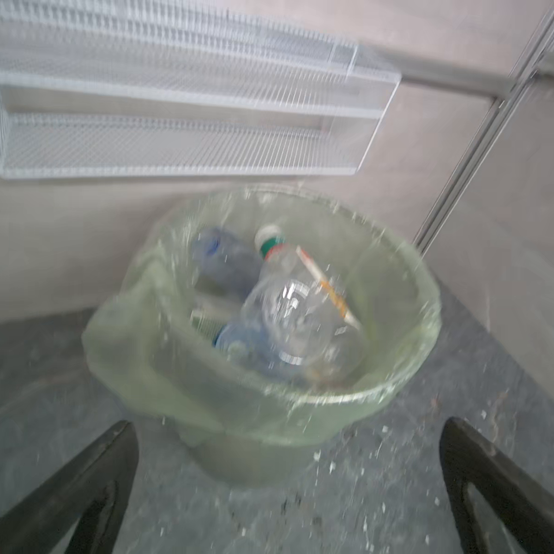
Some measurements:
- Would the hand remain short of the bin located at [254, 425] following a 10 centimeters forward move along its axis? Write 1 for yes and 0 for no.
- 0
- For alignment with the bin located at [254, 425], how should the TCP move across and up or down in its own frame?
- You'd move 2.1 centimeters to the left and 9.2 centimeters down.
